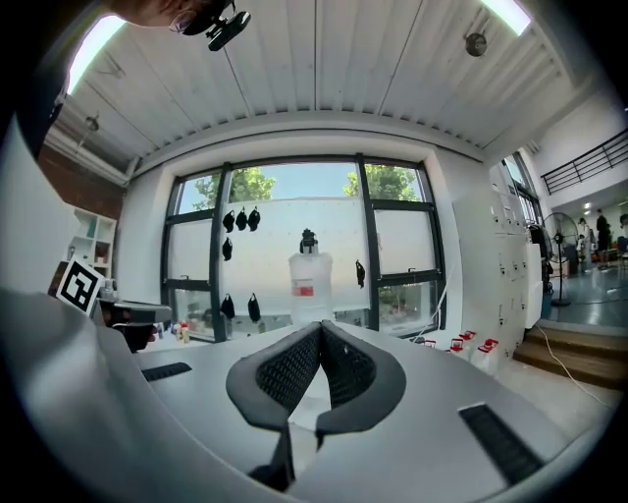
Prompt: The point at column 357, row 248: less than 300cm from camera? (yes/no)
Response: yes

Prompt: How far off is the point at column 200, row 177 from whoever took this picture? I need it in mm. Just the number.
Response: 1620

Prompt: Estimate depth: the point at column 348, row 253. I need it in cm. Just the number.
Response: 153

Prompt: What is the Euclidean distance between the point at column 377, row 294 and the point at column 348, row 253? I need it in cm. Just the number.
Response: 50

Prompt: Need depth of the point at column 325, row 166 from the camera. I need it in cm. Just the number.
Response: 168

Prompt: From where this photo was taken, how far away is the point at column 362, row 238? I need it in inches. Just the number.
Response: 61

